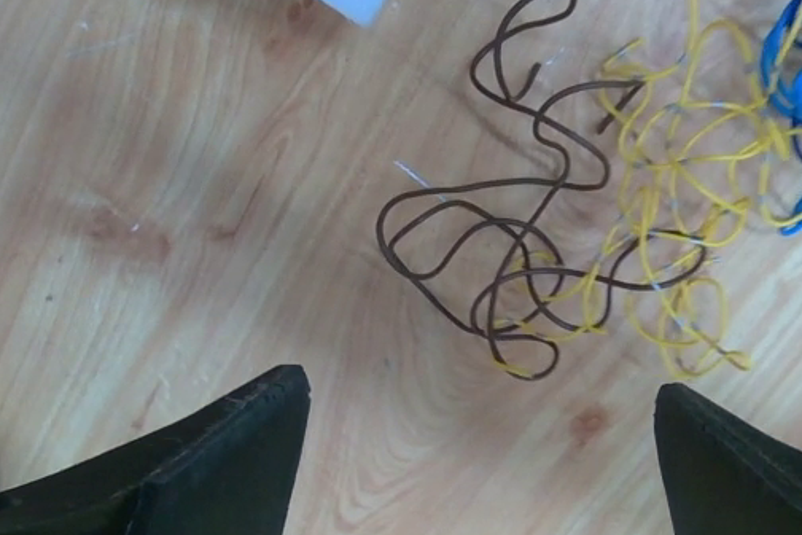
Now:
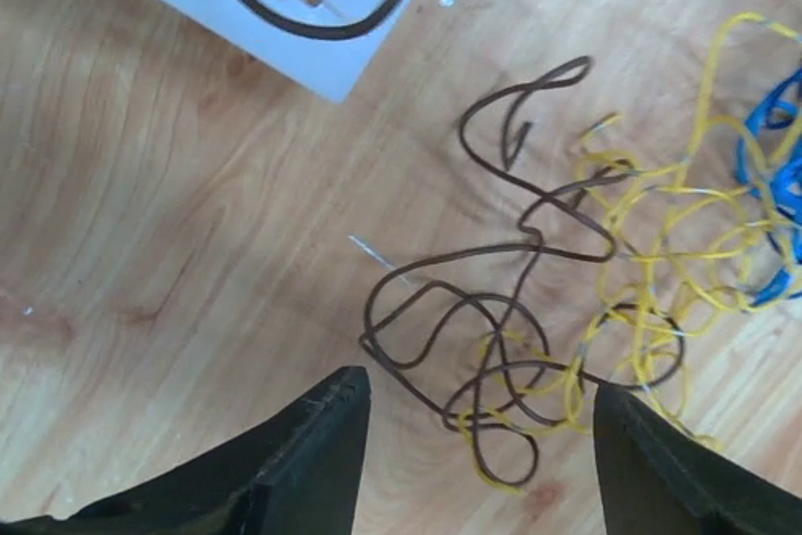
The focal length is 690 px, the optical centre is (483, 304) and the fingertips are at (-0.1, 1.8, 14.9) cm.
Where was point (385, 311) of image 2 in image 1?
[399, 225]
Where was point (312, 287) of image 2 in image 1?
[363, 208]
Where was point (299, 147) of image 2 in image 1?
[349, 81]
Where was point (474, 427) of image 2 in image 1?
[495, 334]
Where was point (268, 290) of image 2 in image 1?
[325, 211]
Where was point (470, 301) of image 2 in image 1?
[495, 223]
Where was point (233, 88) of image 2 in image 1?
[292, 31]
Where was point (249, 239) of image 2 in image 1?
[308, 165]
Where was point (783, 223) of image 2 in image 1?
out of view
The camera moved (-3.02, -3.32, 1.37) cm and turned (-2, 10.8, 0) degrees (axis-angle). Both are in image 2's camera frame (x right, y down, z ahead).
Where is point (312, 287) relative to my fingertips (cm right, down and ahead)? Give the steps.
Match in image 1: (363, 208)
Lens distortion: small
Corrected for the turn = (363, 208) rotated by (2, -10.8, 0) degrees = (222, 177)
Disparity in y = 177 − 287 = -110 px
Pixels from centre = 177 − 304 = -127 px
Depth = (focal length × move down − pixels from centre × move ahead) ÷ disparity = (690 × (-3.32) − (-127) × 1.37) ÷ (-110) = (-2290.8 − (-173.99)) ÷ (-110) = -2116.81 ÷ (-110) = 19.2 cm
Right of the camera = (x − centre x) × depth ÷ focal length = (312 − 483) × 19.2 ÷ 690 = -4.8 cm
Down from the camera = (y − centre y) × depth ÷ focal length = (287 − 304) × 19.2 ÷ 690 = -0.5 cm
From the fingertips = (right, down, depth) − fingertips = (-4.8, -0.5, 19.2) − (-0.1, 1.8, 14.9) = (-4.7, -2.3, 4.3) cm
Would the fingertips close on that exact spot? no
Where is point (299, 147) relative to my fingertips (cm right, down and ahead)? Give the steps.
Match in image 1: (349, 81)
Lens distortion: small
Corrected for the turn = (349, 81) rotated by (2, -10.8, 0) degrees = (204, 40)
Disparity in y = 40 − 147 = -107 px
Pixels from centre = 40 − 304 = -264 px
Depth = (focal length × move down − pixels from centre × move ahead) ÷ disparity = (690 × (-3.32) − (-264) × 1.37) ÷ (-107) = (-2290.8 − (-361.68)) ÷ (-107) = -1929.12 ÷ (-107) = 18.0 cm
Right of the camera = (x − centre x) × depth ÷ focal length = (299 − 483) × 18.0 ÷ 690 = -4.8 cm
Down from the camera = (y − centre y) × depth ÷ focal length = (147 − 304) × 18.0 ÷ 690 = -4.1 cm
From the fingertips = (right, down, depth) − fingertips = (-4.8, -4.1, 18.0) − (-0.1, 1.8, 14.9) = (-4.7, -5.9, 3.1) cm
Would the fingertips close on that exact spot? no
